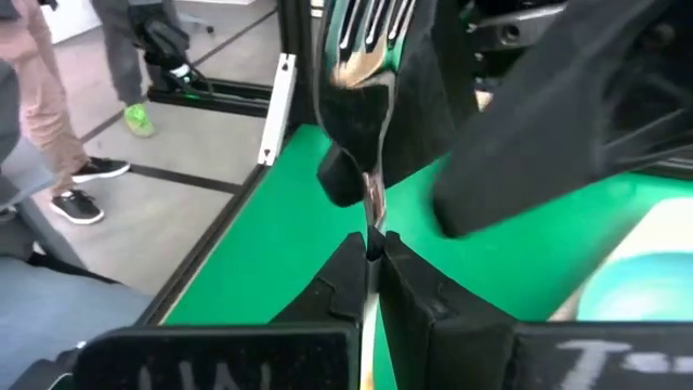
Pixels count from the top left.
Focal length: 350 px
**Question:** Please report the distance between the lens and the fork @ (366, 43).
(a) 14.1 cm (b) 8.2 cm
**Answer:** (b) 8.2 cm

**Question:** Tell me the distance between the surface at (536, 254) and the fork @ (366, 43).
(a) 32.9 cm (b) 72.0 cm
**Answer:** (a) 32.9 cm

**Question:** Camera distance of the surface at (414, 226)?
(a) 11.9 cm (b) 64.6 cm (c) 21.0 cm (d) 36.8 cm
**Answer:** (d) 36.8 cm

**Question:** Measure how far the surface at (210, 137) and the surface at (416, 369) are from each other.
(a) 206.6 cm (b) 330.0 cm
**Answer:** (a) 206.6 cm

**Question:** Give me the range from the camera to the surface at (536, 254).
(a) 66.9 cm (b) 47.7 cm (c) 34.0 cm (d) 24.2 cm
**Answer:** (c) 34.0 cm

